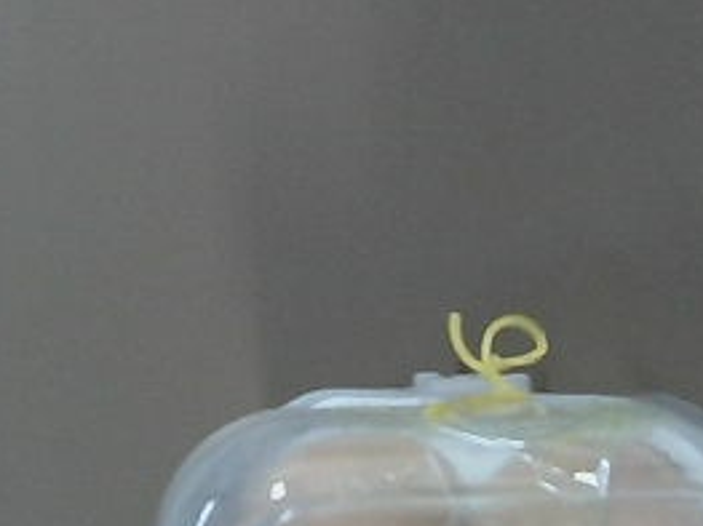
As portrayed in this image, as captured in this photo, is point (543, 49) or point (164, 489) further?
point (164, 489)

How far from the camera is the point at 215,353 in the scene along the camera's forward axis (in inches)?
11.99

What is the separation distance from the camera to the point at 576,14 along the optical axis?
0.870 ft

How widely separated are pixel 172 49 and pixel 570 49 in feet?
0.339

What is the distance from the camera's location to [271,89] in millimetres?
298

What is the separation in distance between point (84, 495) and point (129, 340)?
43 millimetres

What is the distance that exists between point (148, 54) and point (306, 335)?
8.5 centimetres

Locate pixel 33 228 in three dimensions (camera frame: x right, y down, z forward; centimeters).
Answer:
(-8.6, -0.9, 33.1)

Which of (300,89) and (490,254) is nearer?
(490,254)

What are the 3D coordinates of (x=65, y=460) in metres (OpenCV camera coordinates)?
(-0.076, 0.052, 0.325)

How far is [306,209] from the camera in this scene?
294mm

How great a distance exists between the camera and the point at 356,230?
28.7 centimetres

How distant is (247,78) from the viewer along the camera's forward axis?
0.302 meters

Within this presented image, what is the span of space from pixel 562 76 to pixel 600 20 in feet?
0.046

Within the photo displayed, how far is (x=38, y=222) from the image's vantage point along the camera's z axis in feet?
1.084

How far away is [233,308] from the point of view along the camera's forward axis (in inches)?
11.89

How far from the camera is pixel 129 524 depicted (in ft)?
1.034

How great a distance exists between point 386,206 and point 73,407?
104 millimetres

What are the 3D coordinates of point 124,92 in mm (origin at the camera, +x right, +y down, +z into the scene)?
(-59, -44, 318)

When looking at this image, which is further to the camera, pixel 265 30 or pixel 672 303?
pixel 265 30

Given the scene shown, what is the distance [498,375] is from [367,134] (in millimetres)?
63
